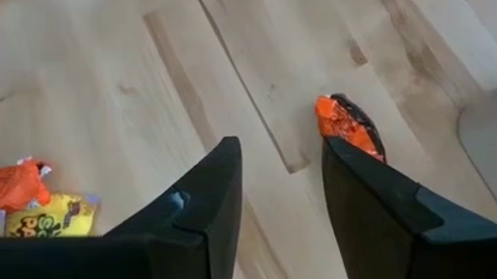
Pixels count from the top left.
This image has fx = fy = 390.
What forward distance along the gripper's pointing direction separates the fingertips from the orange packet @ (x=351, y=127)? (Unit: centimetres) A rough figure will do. 13 cm
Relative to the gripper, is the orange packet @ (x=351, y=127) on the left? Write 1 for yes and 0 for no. 0
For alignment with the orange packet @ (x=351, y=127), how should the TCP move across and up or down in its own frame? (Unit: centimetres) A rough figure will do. 5 cm to the right / 5 cm down
